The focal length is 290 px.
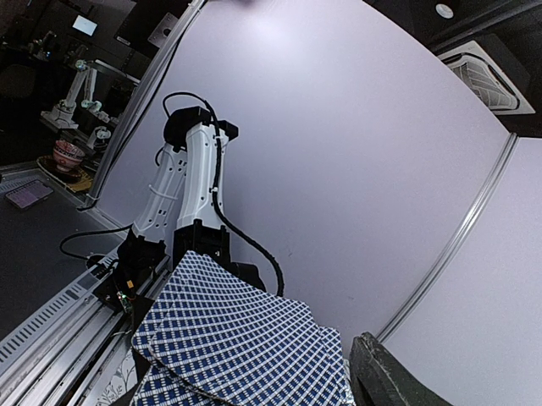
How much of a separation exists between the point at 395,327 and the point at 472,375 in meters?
0.365

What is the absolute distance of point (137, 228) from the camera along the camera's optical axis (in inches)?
20.93

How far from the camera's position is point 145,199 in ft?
2.537

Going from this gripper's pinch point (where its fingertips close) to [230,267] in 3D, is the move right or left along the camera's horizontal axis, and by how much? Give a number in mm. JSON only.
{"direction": "left", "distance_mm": 53}

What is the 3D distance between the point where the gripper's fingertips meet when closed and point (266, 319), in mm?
16

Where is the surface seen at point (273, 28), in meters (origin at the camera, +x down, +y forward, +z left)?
(-0.463, 0.677, -0.004)

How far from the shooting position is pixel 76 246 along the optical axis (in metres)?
0.579

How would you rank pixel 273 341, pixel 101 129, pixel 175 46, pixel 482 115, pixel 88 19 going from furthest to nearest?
pixel 88 19 > pixel 101 129 > pixel 482 115 > pixel 175 46 > pixel 273 341

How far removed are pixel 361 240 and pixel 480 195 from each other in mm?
438

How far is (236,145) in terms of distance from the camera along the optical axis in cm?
74.4

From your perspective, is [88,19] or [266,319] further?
[88,19]

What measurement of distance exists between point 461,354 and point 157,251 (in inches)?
30.48

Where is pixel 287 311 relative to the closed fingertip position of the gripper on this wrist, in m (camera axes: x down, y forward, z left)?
(-0.004, 0.027, -0.005)

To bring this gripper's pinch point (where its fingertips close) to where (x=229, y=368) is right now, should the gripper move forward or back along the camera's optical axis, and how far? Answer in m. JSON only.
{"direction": "back", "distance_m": 0.019}

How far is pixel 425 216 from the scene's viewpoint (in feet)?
2.586

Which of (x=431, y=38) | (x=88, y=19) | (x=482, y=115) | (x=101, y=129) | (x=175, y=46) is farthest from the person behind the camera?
(x=88, y=19)

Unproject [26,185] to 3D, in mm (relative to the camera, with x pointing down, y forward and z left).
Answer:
(-45, 602, 687)

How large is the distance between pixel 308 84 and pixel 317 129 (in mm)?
124

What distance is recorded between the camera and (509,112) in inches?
80.89

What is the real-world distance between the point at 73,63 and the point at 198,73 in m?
4.081

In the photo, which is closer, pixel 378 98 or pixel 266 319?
pixel 266 319

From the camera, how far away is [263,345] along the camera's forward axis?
0.303 ft

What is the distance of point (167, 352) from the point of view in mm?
67

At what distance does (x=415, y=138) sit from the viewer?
2.426ft

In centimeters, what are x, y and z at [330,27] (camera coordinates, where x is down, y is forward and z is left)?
(-47.3, 67.6, -15.8)

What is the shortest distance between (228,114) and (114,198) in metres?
0.418

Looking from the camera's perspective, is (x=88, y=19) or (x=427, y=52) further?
(x=88, y=19)
